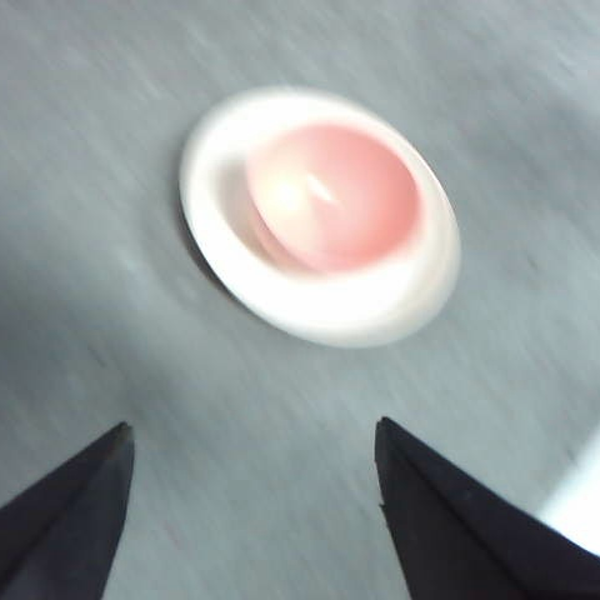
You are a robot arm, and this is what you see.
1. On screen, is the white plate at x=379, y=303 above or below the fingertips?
Above.
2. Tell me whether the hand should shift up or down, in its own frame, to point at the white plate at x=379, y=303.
Down.
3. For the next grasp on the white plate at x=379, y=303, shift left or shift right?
Right.
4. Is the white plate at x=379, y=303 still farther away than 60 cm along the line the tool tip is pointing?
No.
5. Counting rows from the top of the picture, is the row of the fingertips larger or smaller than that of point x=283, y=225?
Larger.
